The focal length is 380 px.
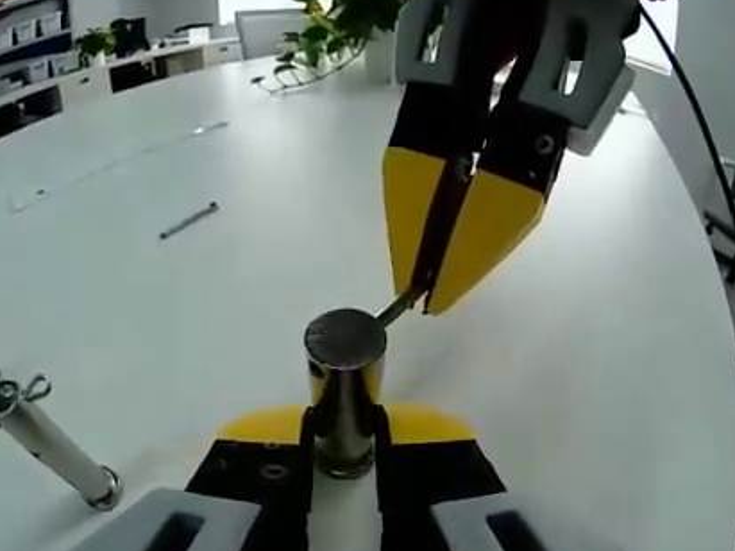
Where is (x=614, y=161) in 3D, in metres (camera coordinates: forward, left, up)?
(0.407, -0.329, 0.139)

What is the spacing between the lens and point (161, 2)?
12.008 feet

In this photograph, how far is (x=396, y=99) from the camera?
1.845ft

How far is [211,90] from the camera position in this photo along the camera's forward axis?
0.638m

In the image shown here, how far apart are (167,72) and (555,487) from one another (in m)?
3.960

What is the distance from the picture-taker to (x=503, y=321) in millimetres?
185

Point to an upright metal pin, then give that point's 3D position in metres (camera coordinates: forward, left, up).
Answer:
[346, 372], at (0.080, 0.004, -0.021)

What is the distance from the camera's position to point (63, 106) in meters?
1.789

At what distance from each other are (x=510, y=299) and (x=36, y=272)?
1.006 feet

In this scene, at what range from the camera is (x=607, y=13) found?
0.238 feet

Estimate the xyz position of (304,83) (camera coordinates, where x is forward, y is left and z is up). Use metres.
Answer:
(0.658, 0.117, 0.370)

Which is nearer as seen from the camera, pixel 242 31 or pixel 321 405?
pixel 321 405

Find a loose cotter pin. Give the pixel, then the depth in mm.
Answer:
[188,220], 245 mm

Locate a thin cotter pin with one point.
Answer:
(394, 308)

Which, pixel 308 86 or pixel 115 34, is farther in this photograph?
pixel 115 34

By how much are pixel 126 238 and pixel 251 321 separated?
0.132 m

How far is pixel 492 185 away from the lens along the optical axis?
0.096 metres

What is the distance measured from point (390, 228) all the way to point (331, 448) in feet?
0.228

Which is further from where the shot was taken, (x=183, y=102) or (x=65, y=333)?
(x=183, y=102)

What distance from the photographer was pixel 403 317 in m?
0.186
